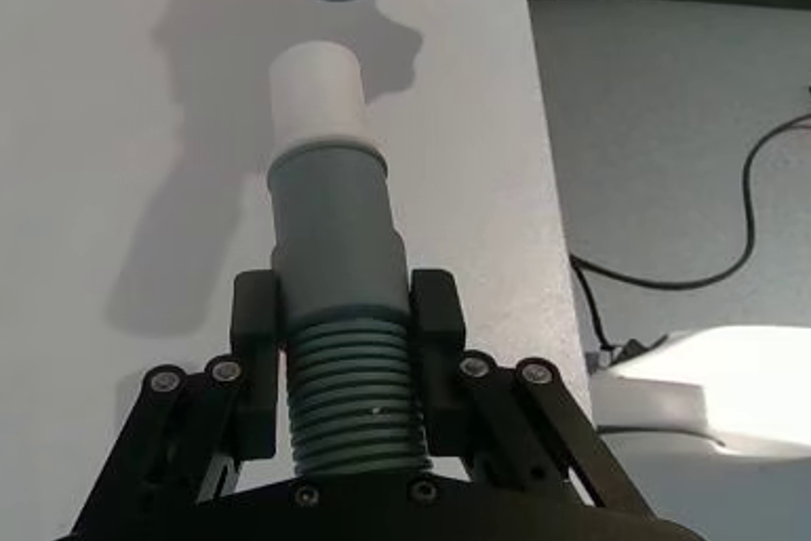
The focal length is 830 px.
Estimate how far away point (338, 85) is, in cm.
18.3
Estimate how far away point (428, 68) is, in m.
0.360
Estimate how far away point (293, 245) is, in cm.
16.5
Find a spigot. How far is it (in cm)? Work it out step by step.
Pixel: (319, 93)
Opposite edges: (272, 266), (406, 251)
Size in the image = sqrt((406 - 272)^2 + (266 - 251)^2) = 135 px
True size ≈ 2.7 cm
Depth = focal length * true size / size in the image = 830 * 2.7 / 135 = 16.6 cm
